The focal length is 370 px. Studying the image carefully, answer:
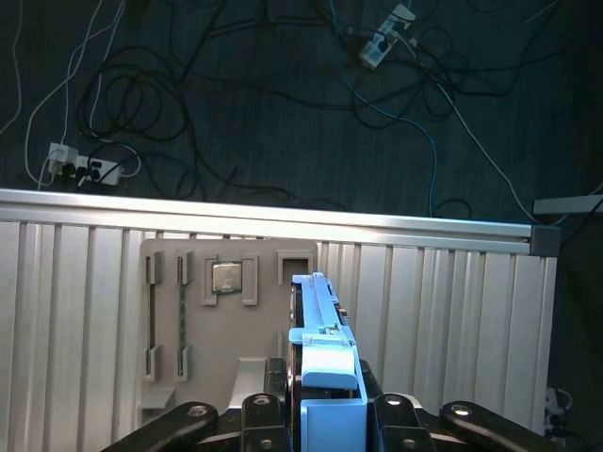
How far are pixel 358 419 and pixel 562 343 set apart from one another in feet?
4.834

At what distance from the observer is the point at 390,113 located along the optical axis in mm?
1257

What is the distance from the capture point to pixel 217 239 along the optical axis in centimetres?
43.5

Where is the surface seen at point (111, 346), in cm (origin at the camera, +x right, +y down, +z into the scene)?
(-22.5, 13.6, 43.8)

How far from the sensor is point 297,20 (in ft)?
4.009

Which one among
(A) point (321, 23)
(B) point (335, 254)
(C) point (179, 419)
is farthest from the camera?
(A) point (321, 23)

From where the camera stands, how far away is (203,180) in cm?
123.8

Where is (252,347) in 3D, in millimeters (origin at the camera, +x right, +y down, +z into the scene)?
(-58, 137, 438)

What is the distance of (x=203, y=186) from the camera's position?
4.062 feet

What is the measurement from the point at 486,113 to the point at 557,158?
297 mm

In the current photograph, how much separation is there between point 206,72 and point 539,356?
119.1 cm

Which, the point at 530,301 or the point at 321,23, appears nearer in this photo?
the point at 530,301

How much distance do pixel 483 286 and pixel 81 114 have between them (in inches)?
51.27

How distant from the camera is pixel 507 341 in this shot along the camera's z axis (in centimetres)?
46.0

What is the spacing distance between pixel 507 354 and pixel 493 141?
1.013m

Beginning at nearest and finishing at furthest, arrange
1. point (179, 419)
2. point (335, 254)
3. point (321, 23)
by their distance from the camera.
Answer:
1. point (179, 419)
2. point (335, 254)
3. point (321, 23)

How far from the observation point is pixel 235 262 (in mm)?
431

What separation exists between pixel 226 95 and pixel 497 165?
94.8cm

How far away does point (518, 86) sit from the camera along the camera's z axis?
1263mm

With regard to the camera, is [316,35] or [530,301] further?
[316,35]

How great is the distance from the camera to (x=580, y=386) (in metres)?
1.257

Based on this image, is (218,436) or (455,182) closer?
(218,436)

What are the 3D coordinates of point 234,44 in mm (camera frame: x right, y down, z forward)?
(-223, -615, 1222)
